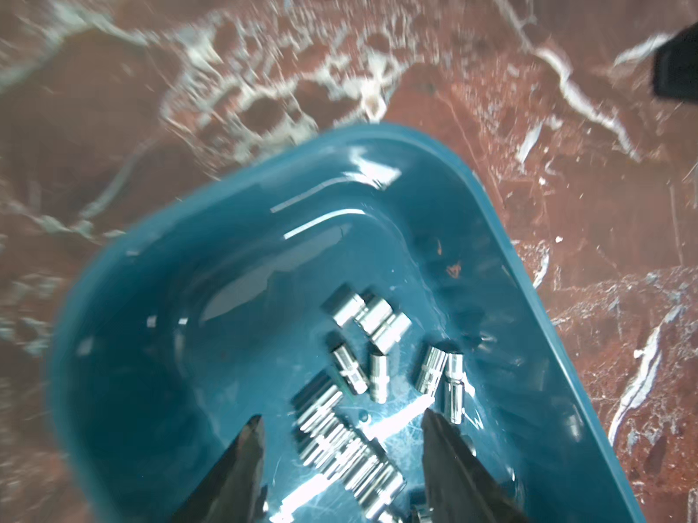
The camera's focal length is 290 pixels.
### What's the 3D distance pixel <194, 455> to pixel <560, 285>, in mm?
240 millimeters

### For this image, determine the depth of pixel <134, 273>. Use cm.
10.2 centimeters

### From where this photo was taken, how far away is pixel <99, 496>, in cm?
8.6 centimeters

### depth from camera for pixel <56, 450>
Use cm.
13.8 centimeters

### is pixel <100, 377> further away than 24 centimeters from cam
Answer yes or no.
no

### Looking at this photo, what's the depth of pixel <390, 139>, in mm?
114 millimeters

